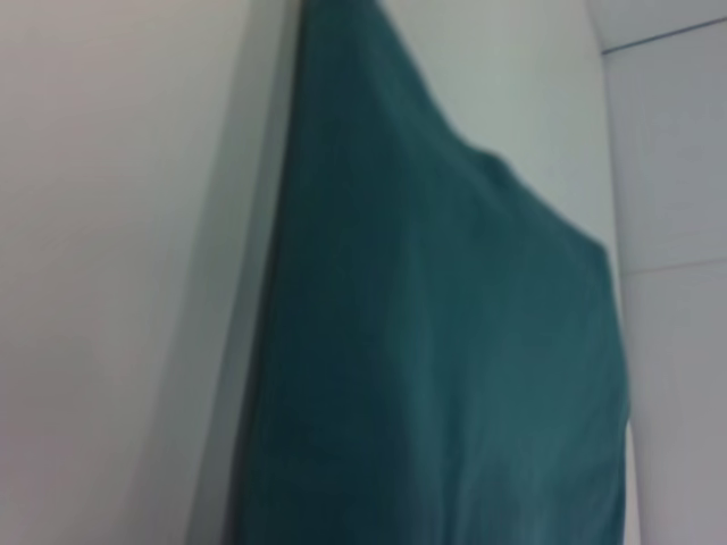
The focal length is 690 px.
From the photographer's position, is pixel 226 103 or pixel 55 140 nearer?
pixel 55 140

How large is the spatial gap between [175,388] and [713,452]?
28.89 inches

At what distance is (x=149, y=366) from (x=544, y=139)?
48.9 cm

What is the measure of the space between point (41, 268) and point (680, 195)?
0.901m

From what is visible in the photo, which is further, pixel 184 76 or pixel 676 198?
pixel 676 198

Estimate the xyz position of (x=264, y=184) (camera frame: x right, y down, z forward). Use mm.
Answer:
(-27, -27, 201)

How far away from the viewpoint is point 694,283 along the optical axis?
830 millimetres

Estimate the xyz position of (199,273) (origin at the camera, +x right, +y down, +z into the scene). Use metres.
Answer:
(-0.039, -0.001, 0.171)

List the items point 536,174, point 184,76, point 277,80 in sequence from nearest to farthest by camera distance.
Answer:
point 184,76 → point 277,80 → point 536,174

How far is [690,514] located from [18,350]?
0.763m

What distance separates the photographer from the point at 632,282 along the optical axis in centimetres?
87.3

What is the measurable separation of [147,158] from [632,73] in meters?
1.013

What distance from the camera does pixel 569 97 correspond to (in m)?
0.712

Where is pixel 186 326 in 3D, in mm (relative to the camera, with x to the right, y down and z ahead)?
(-40, 12, 164)

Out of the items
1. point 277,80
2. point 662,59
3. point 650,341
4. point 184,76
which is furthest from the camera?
point 662,59

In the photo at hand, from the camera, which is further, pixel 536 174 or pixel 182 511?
pixel 536 174

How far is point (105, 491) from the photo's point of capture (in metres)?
0.137

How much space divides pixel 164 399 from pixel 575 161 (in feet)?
2.016

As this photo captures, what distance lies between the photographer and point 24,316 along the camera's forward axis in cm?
12.7

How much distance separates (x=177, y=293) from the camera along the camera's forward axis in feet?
0.535

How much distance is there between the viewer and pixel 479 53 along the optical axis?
43.4cm

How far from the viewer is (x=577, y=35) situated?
2.700ft

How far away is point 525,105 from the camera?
0.529 metres
